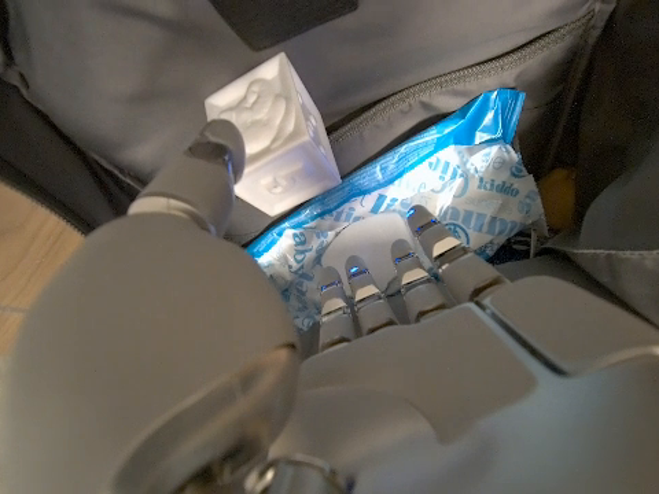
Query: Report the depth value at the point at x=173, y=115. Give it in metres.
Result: 0.172 m
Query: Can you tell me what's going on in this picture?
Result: A robotic hand is reaching into a dark gray bag that holds a white cube with raised designs and a blue and white packet.
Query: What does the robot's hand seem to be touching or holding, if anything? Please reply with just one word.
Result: Packet
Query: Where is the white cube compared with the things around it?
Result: The white cube is inside the bag, next to the blue and white packet.
